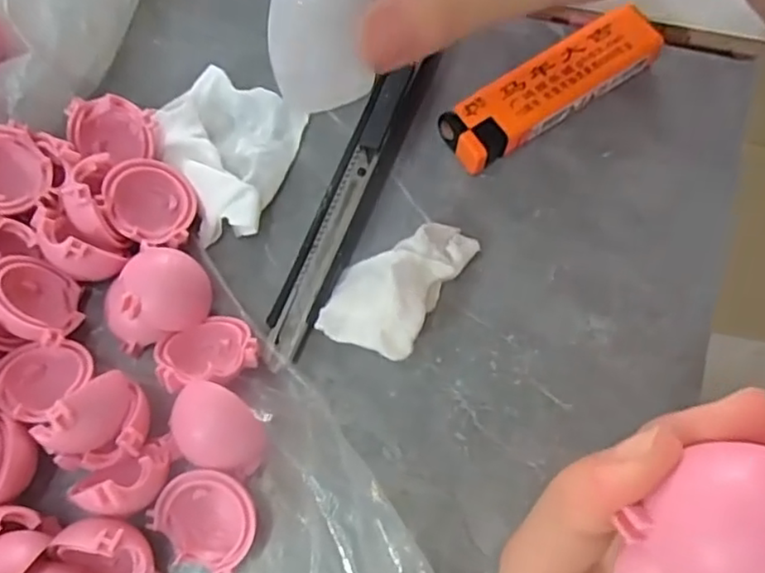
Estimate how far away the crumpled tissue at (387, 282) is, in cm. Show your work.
Edge pixels: (437, 223), (354, 345)
True span ≈ 4.8 cm
Span in pixels = sqrt((437 - 354)^2 + (345 - 223)^2) = 148 px
Focal length ≈ 630 px
Distance from the camera = focal length * true span / span in pixels = 630 * 4.8 / 148 = 20.4 cm
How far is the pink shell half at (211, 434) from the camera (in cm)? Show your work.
Edge pixels: (169, 429), (264, 429)
True span ≈ 2.8 cm
Span in pixels = 264 - 169 = 95 px
Distance from the camera = focal length * true span / span in pixels = 630 * 2.8 / 95 = 18.6 cm
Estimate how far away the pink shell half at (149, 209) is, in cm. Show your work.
Edge pixels: (102, 203), (198, 203)
True span ≈ 3.3 cm
Span in pixels = 198 - 102 = 96 px
Distance from the camera = focal length * true span / span in pixels = 630 * 3.3 / 96 = 21.7 cm
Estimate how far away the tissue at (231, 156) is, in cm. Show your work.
Edge pixels: (278, 94), (200, 243)
True span ≈ 5.8 cm
Span in pixels = sqrt((278 - 200)^2 + (243 - 94)^2) = 168 px
Distance from the camera = focal length * true span / span in pixels = 630 * 5.8 / 168 = 21.8 cm
